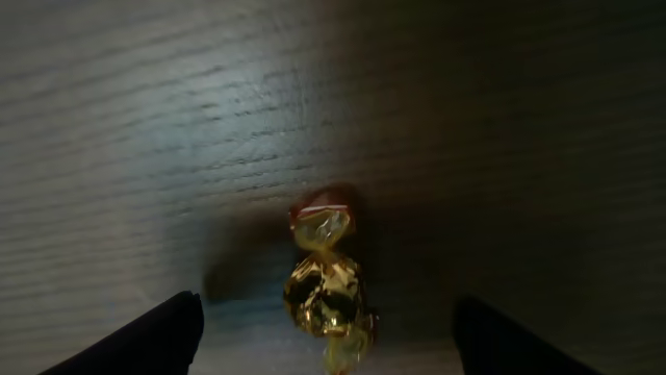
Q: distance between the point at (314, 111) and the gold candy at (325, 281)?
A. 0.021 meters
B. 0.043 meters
B
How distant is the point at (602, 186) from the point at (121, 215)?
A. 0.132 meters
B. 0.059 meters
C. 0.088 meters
A
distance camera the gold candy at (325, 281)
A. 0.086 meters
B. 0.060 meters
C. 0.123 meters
A
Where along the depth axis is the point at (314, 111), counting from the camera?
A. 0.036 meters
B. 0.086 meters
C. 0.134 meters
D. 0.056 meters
B
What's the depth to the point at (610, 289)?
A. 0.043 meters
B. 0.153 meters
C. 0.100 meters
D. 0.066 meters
C
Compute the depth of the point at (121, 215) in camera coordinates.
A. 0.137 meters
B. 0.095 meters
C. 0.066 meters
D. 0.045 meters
B
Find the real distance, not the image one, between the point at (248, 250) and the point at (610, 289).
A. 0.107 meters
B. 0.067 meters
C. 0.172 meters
A
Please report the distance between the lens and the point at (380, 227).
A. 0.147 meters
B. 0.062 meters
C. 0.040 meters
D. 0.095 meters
D
